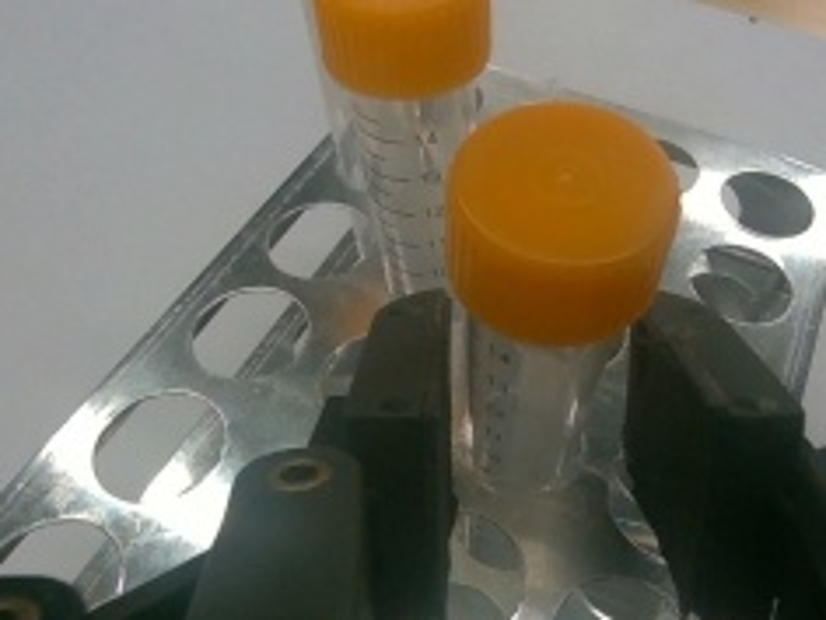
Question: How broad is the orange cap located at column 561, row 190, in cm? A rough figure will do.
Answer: Approximately 2 cm

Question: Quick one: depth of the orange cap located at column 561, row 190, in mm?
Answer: Approximately 64 mm

